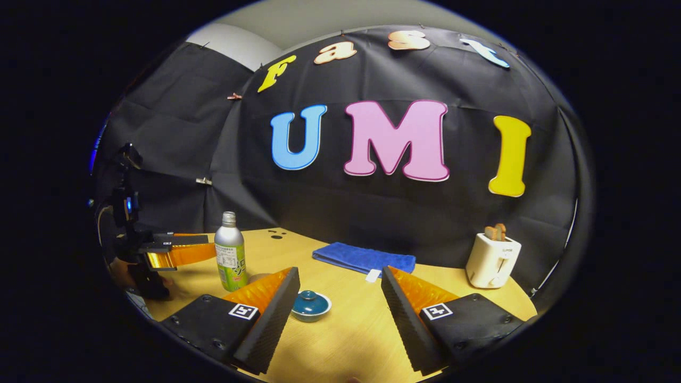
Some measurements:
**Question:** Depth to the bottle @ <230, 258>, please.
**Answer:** 253 millimeters.

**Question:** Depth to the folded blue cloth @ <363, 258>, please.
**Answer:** 564 millimeters.

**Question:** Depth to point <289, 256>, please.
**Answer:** 555 millimeters.

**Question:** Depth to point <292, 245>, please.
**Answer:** 675 millimeters.

